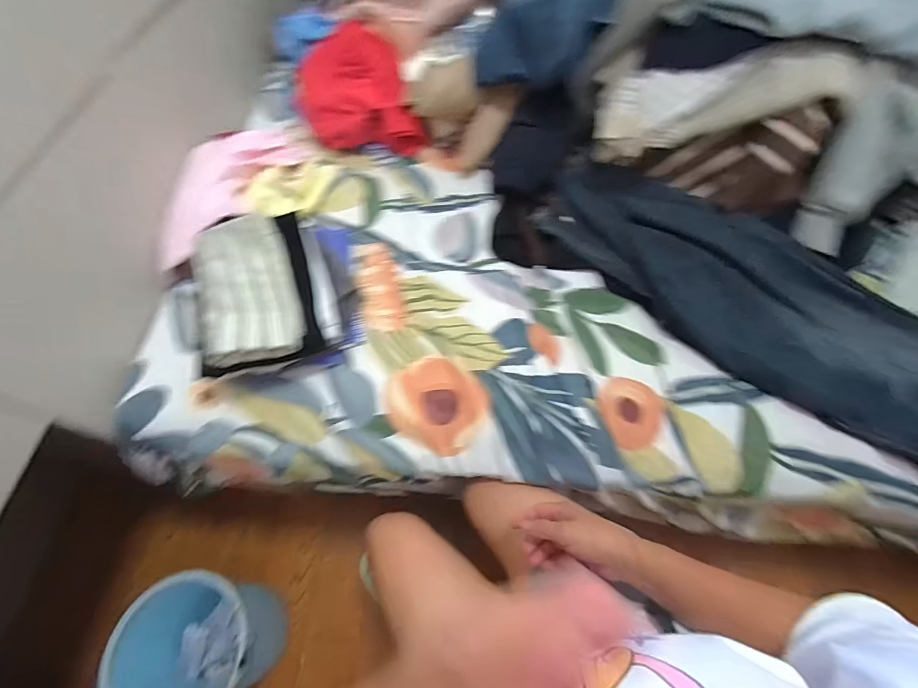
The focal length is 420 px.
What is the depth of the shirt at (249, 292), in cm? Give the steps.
Edges: (249, 214), (249, 363)
Real span ≈ 21.6 cm
Span in the image = 363 − 214 = 149 px
Depth = focal length × real span / span in the image = 420 × 21.6 / 149 = 60.9 cm
